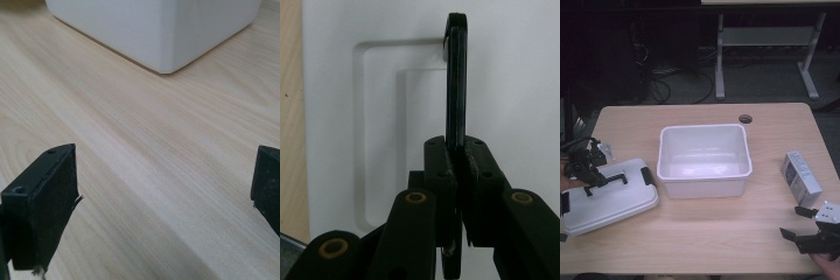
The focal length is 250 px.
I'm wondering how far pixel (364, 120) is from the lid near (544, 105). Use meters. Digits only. 0.126
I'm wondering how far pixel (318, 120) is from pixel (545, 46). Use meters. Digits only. 0.170
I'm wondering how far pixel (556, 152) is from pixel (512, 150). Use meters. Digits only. 0.031
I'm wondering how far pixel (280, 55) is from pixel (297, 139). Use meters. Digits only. 0.064
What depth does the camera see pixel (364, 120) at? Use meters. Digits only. 0.188
